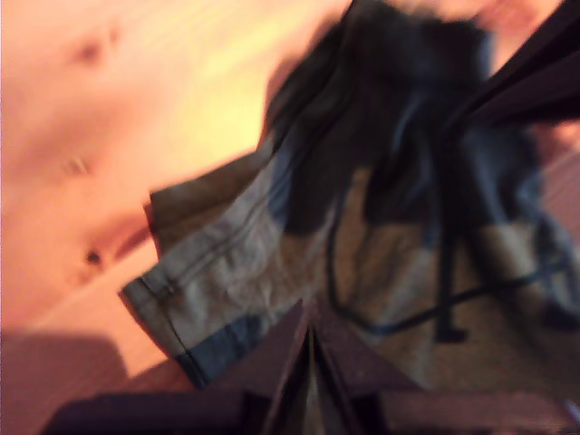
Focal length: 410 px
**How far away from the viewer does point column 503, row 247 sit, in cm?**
Approx. 20.2 centimeters.

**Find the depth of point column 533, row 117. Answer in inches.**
Approx. 6.0 inches.

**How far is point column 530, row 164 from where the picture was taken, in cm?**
Approx. 21.8 centimeters.

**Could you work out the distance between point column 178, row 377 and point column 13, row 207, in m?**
Approx. 0.100 meters.

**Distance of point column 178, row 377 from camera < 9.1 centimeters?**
No.

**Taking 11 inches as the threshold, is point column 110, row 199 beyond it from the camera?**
No.

